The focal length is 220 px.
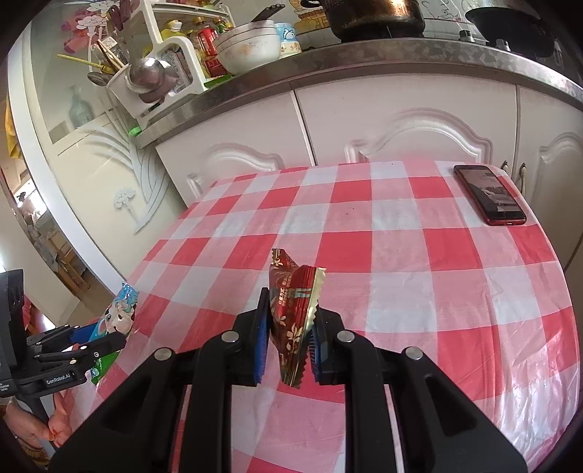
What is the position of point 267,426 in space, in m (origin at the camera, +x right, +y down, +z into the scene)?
(-0.015, 0.133, 0.114)

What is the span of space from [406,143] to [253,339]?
14.96 inches

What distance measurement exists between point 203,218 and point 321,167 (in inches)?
9.07

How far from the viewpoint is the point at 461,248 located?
169mm

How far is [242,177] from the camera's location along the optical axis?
1.513 ft

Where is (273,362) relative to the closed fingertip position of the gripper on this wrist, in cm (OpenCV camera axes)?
(-1.3, 6.1, 2.4)

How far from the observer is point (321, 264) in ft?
0.713

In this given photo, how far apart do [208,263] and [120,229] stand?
42.7 centimetres

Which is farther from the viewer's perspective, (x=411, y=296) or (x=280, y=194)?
(x=280, y=194)

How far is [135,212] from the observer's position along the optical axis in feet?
1.753

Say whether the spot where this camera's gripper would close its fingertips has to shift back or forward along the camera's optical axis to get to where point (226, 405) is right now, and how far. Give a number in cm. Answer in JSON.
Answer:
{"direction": "back", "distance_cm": 8.1}

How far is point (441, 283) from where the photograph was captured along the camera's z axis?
0.154 m

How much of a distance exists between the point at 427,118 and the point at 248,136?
336mm

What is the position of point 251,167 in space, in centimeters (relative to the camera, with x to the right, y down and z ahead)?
(-7.9, -14.8, 45.5)

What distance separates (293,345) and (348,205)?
0.729ft

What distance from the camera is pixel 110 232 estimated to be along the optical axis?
461mm

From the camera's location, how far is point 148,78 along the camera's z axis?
295mm

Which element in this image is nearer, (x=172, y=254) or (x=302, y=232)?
(x=302, y=232)

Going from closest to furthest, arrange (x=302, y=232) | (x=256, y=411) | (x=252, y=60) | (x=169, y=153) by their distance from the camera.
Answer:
(x=256, y=411)
(x=302, y=232)
(x=252, y=60)
(x=169, y=153)

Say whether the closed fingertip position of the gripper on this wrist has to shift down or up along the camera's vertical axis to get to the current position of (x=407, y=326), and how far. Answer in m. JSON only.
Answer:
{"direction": "down", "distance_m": 0.031}

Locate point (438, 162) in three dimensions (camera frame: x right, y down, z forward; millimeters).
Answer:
(244, -121, 289)

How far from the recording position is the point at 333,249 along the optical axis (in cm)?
22.6

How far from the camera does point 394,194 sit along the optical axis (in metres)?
0.263

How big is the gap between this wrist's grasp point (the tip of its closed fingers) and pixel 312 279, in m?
0.038

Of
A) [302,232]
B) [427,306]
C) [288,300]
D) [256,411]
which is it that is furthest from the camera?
[302,232]

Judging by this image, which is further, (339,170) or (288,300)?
(339,170)

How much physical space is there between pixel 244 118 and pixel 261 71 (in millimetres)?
110
